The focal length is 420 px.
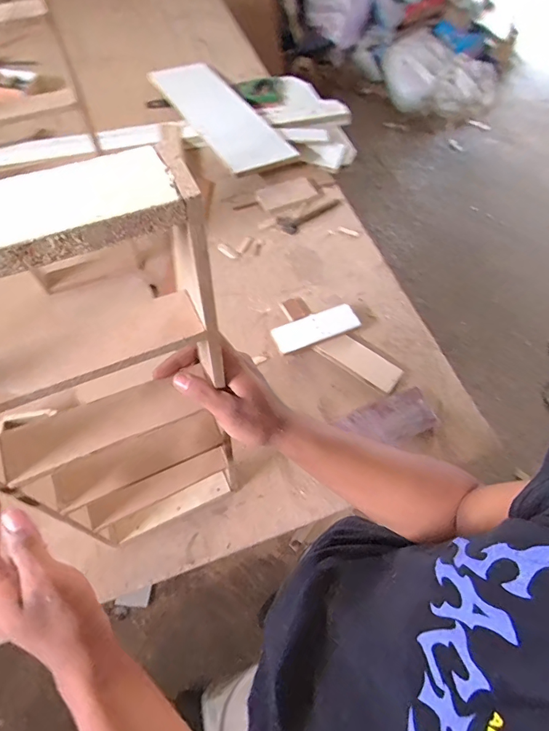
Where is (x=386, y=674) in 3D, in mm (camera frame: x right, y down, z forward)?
(84, 232, 318)

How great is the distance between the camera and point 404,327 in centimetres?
92.0

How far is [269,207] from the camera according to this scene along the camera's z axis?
1091mm

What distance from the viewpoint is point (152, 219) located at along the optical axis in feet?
0.704

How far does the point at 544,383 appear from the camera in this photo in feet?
5.458

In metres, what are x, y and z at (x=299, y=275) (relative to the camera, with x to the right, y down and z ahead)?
(0.060, -0.216, 0.992)

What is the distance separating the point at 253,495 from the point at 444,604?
1.562 ft

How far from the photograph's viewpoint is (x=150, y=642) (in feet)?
4.249

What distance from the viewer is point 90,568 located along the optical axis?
676mm

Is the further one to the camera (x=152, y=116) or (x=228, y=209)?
(x=152, y=116)

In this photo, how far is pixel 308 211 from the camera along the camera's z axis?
109.3cm

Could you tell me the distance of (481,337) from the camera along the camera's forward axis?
168.9 centimetres

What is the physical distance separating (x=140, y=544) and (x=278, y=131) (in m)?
1.109

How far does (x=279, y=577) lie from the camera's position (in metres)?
1.365

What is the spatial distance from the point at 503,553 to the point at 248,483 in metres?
0.513

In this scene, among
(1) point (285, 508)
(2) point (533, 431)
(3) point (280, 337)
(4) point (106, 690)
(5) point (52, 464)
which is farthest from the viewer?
(2) point (533, 431)

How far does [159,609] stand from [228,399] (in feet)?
4.000

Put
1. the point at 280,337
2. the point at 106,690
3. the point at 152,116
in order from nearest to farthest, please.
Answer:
1. the point at 106,690
2. the point at 280,337
3. the point at 152,116

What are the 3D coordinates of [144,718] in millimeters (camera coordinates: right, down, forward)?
(-97, 264, 323)

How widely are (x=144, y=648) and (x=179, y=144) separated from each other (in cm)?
148.3

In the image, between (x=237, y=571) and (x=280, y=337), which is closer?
(x=280, y=337)

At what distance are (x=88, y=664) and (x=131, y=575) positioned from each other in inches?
15.57

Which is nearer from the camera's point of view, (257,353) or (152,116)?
(257,353)
